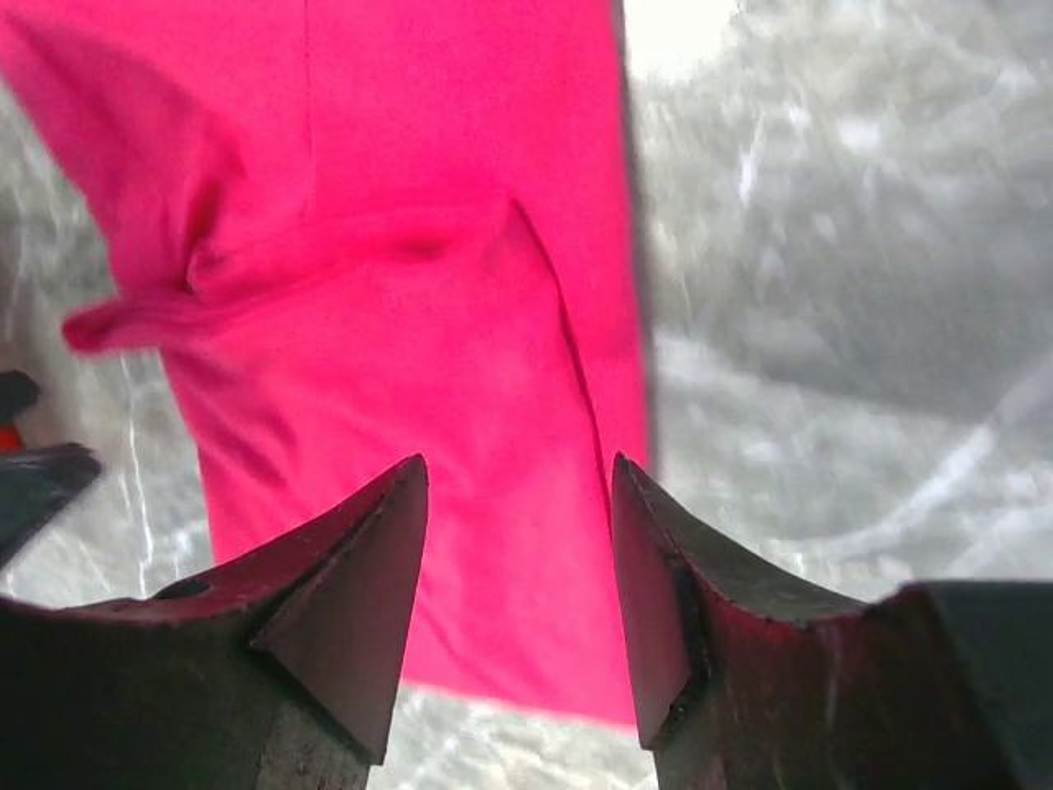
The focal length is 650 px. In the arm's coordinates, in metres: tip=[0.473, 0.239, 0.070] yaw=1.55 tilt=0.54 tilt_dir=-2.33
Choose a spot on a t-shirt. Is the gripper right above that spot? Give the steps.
T-shirt: at (412, 247)
Going straight down, the gripper lands at: (580, 392)
Offset right in the picture ≈ -0.047 m
Offset up in the picture ≈ 0.038 m
Picture right, in the arm's axes = (cos(yaw), sin(yaw)) = (cos(1.55), sin(1.55)) = (0.021, 1.000)
Picture up, in the arm's axes = (-sin(yaw), cos(yaw)) = (-1.000, 0.021)
Move = offset right × picture right + offset up × picture up = -0.047 × (0.021, 1.000) + 0.038 × (-1.000, 0.021) = (-0.039, -0.046) m
Target = tip + move = (0.473, 0.239) + (-0.039, -0.046) = (0.434, 0.193) m
Length of the move = √((-0.039)² + (-0.046)²) = 0.060 m
Lined up (within 0.02 m)? 0.060 ≥ 0.02, so no
